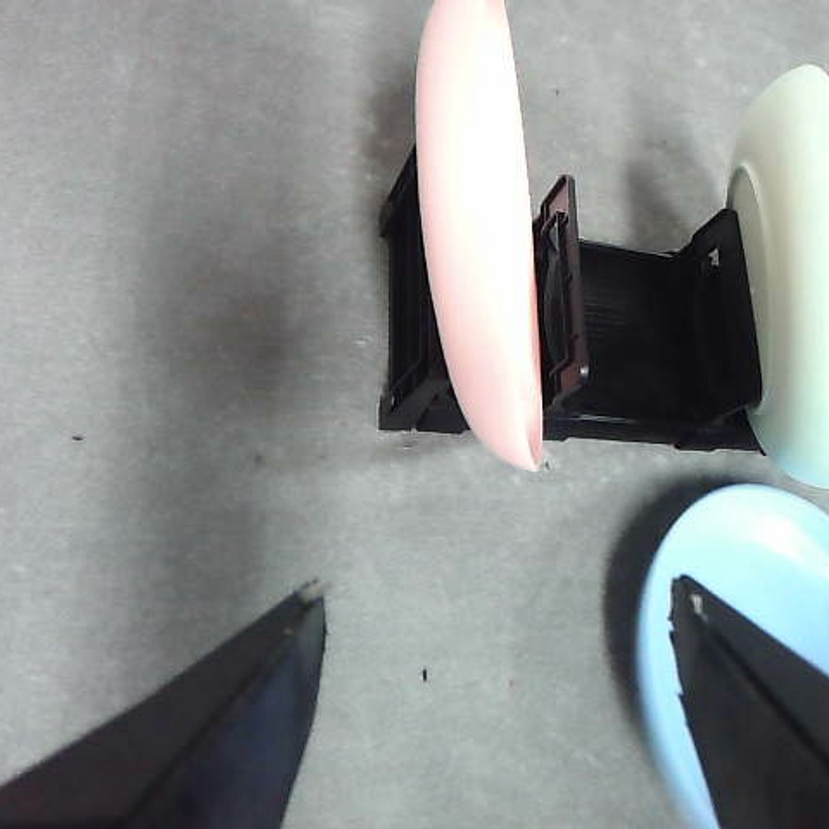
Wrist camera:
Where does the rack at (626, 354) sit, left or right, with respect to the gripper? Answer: right
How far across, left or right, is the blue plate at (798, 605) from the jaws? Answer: right by 163 mm
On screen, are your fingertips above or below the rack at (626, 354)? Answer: below
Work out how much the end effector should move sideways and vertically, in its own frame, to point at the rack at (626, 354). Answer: right by 70 mm and down by 51 mm
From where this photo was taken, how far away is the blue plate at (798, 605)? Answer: approx. 432 mm
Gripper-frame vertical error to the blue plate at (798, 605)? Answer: down by 178 mm
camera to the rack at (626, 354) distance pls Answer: approx. 440 mm
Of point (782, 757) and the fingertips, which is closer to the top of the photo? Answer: the fingertips
